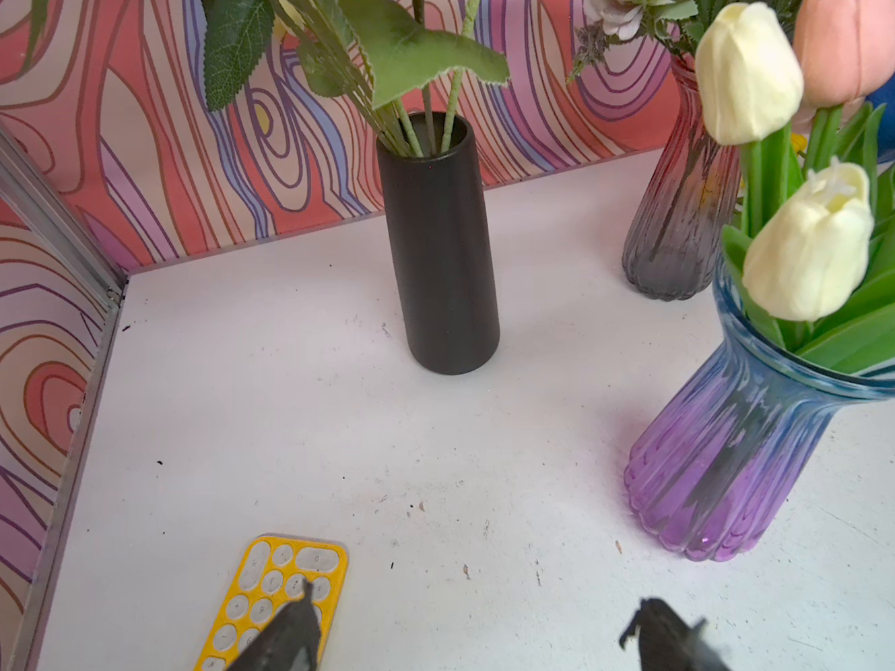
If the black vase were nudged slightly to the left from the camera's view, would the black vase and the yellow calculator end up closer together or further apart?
closer together

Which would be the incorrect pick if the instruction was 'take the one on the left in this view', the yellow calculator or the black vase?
the black vase

